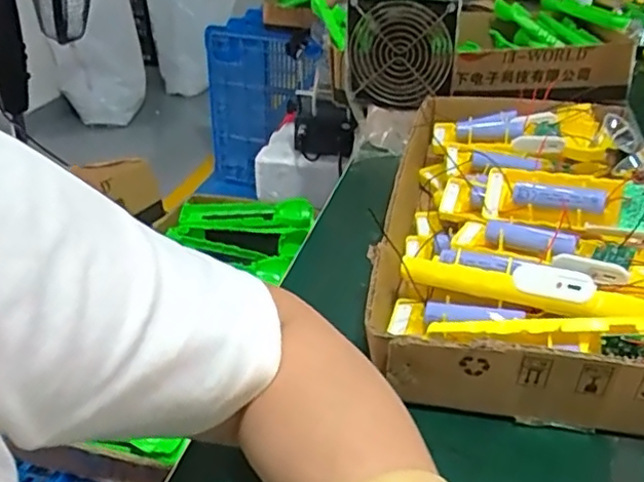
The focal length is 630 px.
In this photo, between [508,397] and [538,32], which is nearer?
[508,397]

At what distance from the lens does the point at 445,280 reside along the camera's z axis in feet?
1.396

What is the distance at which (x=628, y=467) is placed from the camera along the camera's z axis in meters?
0.358

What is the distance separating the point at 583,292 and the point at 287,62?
167.6 cm

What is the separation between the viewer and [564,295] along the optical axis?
1.278 feet

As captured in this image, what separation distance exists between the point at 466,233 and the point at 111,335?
0.324m

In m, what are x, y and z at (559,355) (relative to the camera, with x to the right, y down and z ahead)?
(0.130, 0.063, 0.342)

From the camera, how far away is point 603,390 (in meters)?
0.350

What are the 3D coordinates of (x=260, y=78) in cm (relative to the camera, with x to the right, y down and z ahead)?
(-19.2, -51.4, 199.7)

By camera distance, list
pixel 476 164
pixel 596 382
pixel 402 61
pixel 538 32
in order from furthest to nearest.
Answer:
pixel 538 32
pixel 402 61
pixel 476 164
pixel 596 382

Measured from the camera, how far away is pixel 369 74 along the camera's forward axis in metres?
0.712

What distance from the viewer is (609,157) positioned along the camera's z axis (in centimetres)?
59.4

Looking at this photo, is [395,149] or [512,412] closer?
[512,412]

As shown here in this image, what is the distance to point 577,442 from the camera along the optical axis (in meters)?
0.373

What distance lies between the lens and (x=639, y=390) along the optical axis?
0.345m

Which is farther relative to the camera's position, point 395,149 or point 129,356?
point 395,149

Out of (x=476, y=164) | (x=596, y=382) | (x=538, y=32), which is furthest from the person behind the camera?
(x=538, y=32)

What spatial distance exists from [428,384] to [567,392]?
0.079m

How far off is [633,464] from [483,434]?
0.086 m

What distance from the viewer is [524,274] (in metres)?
0.401

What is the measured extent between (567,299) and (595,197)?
0.329 feet

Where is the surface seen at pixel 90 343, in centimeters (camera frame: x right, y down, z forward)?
(-8.4, 3.7, 23.5)

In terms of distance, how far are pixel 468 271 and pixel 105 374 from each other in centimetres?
25.1
